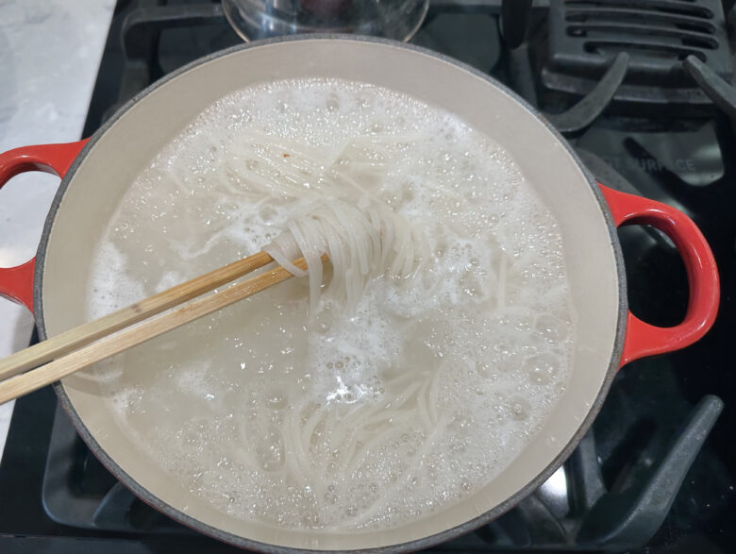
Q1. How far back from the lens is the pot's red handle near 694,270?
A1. 0.355 metres.

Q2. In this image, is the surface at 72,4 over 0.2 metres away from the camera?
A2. Yep.

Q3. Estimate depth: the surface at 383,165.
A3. 0.423 metres or so.

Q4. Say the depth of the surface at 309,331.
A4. 0.381 metres.

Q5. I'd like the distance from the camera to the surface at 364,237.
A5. Roughly 0.376 metres.

